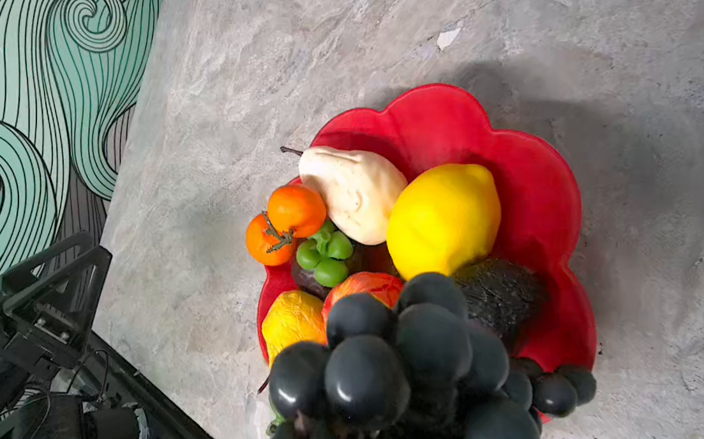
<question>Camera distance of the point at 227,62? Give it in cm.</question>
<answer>55.3 cm, roughly.</answer>
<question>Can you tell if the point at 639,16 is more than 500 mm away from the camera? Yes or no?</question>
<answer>no</answer>
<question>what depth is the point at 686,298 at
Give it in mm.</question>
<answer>Depth: 258 mm.</answer>
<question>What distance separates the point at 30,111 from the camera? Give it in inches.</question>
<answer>24.5 in from the camera.</answer>
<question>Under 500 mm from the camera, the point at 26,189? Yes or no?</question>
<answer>no</answer>
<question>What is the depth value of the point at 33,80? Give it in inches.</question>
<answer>24.3 in from the camera.</answer>
